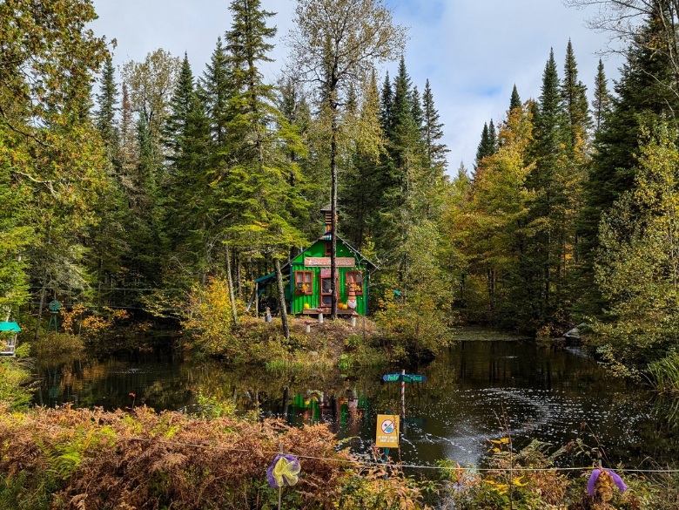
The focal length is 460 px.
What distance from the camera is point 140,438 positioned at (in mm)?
5496

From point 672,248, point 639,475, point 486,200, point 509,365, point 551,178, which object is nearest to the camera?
point 639,475

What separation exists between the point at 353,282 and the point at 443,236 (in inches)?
470

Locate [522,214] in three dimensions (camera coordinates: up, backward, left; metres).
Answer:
(2.75, -31.91, -12.58)

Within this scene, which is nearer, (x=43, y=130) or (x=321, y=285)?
(x=43, y=130)

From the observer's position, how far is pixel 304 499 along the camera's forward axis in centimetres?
511

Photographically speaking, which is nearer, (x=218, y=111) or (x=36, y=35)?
(x=36, y=35)

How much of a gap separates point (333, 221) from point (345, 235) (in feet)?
50.2

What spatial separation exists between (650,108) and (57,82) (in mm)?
22695

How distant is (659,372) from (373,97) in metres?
16.4

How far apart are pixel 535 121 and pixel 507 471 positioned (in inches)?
1240

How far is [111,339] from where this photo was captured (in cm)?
3167

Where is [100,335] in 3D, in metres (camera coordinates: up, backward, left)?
(-5.31, -30.80, 15.83)

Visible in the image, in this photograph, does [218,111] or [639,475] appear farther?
[218,111]

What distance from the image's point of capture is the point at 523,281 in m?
31.3

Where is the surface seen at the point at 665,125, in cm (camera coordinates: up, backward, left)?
(434, -1564, -1097)

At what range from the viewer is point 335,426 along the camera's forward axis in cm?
1230

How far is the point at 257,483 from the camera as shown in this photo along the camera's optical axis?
17.6ft

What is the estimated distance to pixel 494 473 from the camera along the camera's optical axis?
6484 millimetres

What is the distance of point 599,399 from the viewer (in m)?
14.8

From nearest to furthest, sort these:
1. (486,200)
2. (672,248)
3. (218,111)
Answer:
1. (672,248)
2. (218,111)
3. (486,200)

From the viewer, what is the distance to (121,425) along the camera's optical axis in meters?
6.11

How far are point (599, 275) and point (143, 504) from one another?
1789cm
